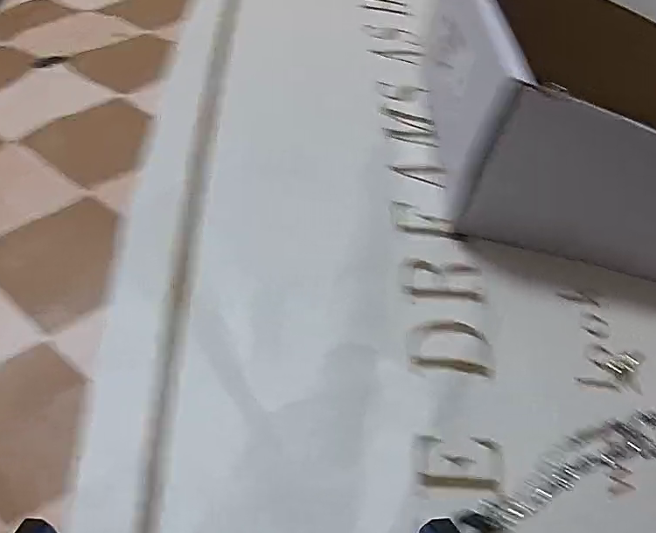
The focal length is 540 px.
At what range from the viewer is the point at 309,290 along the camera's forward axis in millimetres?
171

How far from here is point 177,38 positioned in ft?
0.815

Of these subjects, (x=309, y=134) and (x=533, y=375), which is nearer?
(x=533, y=375)

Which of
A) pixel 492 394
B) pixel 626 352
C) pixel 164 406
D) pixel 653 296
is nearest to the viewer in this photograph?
pixel 164 406

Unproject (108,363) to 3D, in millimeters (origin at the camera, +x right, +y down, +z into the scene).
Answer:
(-64, 27, 145)

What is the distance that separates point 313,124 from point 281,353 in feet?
0.348

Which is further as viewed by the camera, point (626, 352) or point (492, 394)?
point (626, 352)

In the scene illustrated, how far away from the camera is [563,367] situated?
17.2 centimetres

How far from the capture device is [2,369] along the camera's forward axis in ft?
0.451

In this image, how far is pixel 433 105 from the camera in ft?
0.758

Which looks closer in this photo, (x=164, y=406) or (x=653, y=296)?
(x=164, y=406)

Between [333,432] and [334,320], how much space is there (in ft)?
0.118

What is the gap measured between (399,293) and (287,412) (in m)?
0.056

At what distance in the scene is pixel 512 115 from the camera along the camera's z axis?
149mm

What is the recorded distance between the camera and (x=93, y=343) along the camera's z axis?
0.485ft

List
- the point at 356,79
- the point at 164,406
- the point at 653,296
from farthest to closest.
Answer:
the point at 356,79 > the point at 653,296 > the point at 164,406

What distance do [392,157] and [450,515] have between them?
5.38 inches

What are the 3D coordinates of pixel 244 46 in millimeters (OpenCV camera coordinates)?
(-36, -110, 249)

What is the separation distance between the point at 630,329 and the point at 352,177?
124mm

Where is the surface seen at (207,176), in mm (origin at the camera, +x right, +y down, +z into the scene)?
(-43, -34, 193)

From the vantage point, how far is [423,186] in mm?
208

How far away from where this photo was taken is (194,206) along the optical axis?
0.184 m

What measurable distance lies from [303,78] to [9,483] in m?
0.203
